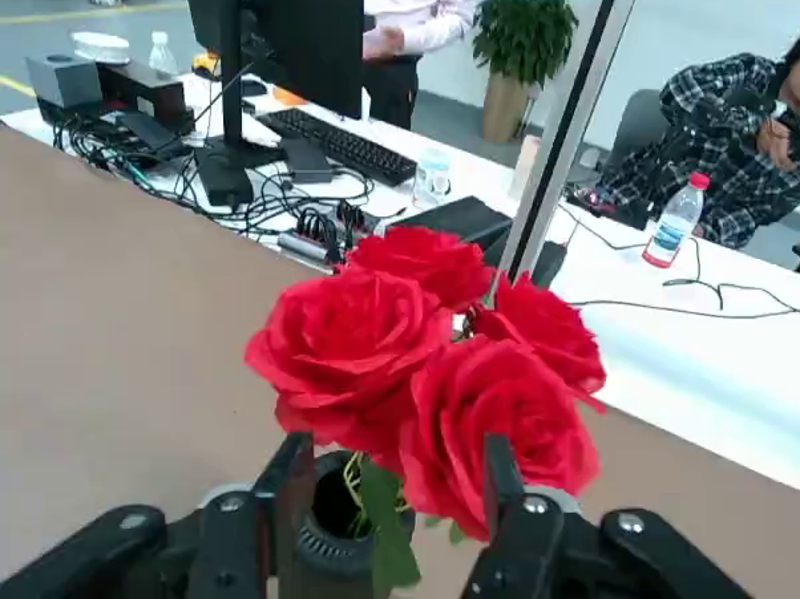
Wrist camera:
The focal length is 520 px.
What translation, sideways and vertical only, points the jaws at the roses at pixel x=425, y=360? Report lengths in millimetres. Return JSON. Count left and down as positive.
Answer:
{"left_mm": -7, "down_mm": -15}
How far in front of the tool tip does the roses at pixel x=425, y=360 sit along the tool axis, ignoring sideways offset? Report lengths in millimetres. Return JSON.
Answer:
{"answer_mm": 53}
